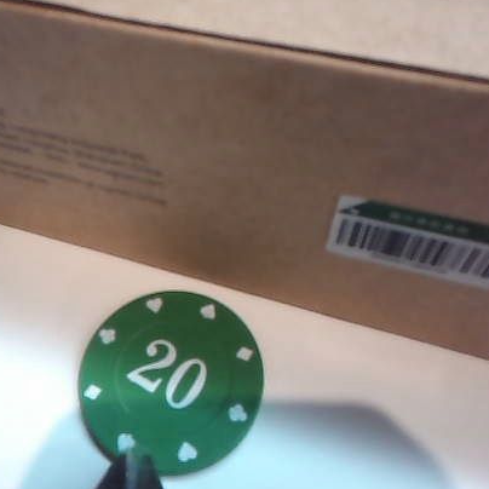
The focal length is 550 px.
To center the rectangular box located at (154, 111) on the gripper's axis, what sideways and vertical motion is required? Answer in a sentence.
The gripper should go 0.004 m right and 0.054 m up.
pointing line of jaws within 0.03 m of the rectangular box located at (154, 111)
no
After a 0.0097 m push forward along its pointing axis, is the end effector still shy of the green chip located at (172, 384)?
yes
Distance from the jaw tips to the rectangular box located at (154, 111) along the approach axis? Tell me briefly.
About 0.022 m, forward only.
